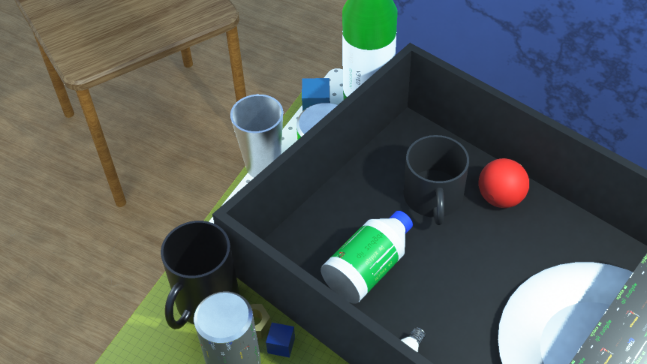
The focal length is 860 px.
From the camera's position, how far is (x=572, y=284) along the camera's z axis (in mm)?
1103

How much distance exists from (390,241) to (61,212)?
4.565ft

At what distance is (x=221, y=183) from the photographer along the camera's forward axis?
7.546ft

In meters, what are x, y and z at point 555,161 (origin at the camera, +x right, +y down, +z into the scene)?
(0.315, -0.028, 1.170)

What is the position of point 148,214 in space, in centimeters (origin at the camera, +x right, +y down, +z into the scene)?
(-45.5, 8.4, 224.2)

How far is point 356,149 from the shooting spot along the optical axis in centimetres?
125.7

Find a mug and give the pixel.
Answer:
[438,166]

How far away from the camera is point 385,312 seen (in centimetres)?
109.7

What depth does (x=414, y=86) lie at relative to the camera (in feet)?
4.187

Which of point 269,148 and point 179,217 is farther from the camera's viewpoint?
point 179,217

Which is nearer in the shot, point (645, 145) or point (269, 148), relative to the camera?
point (269, 148)

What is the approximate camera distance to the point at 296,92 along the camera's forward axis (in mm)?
2505

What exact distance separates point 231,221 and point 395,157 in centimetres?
31.4

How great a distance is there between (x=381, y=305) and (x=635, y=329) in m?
0.308

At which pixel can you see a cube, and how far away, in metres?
(280, 340), 1.049 metres

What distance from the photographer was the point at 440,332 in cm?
107.8

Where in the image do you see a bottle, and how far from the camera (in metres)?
(366, 257), 1.076 metres

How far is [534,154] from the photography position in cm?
118.9

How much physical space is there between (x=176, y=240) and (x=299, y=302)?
171mm

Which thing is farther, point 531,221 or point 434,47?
point 434,47

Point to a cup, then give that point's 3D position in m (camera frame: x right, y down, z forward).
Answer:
[258,119], at (-0.092, -0.089, 1.222)
